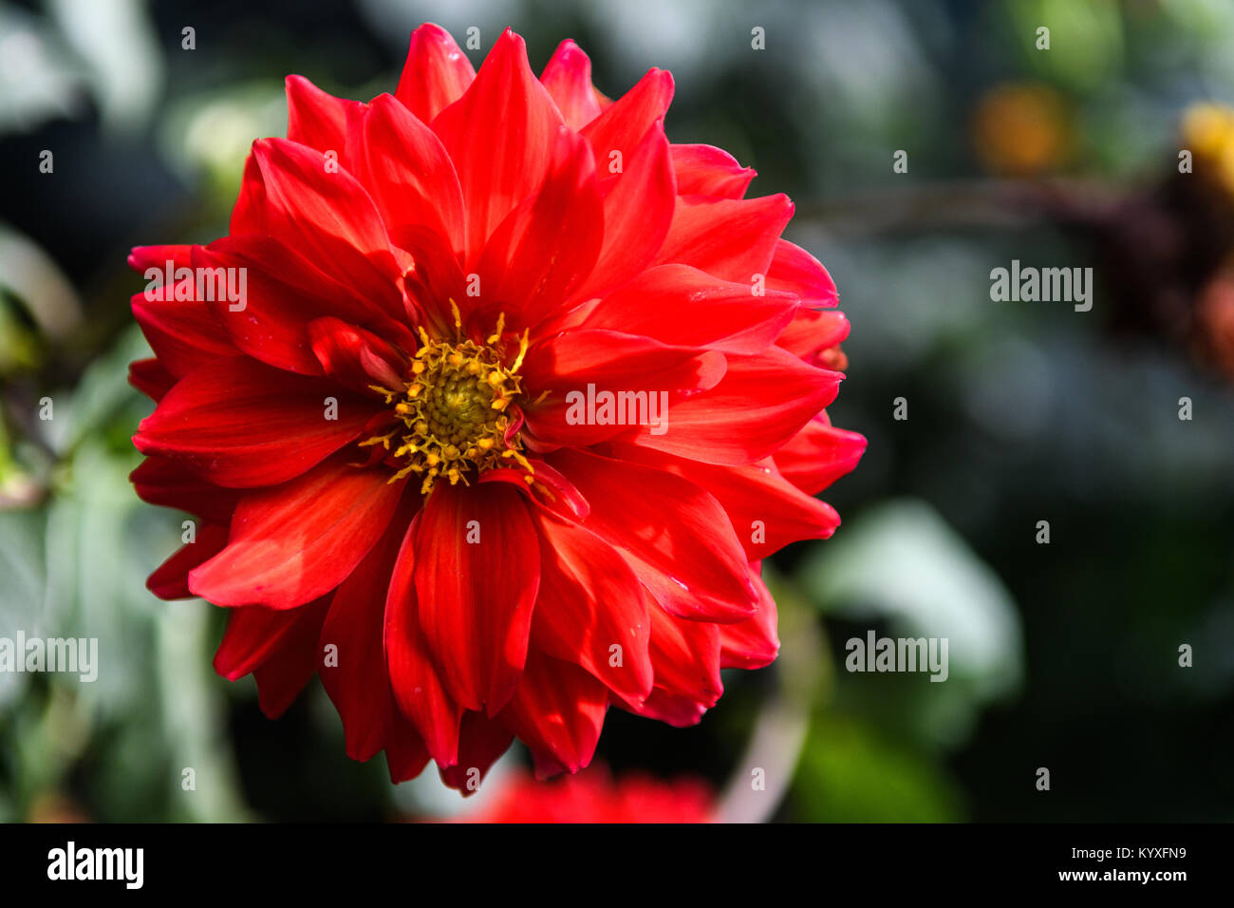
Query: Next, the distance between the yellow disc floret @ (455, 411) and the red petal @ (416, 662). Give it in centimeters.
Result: 3.4 centimeters
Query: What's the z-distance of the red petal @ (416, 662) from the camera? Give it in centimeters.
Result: 20.4 centimeters
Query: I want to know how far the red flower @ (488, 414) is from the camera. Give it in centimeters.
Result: 21.5 centimeters
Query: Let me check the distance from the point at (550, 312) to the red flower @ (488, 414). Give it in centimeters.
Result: 1.6 centimeters
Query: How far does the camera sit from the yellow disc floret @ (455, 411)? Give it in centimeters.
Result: 21.4 centimeters
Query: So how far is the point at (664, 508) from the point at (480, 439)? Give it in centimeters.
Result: 2.6 centimeters
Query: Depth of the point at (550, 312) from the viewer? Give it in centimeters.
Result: 21.1 centimeters
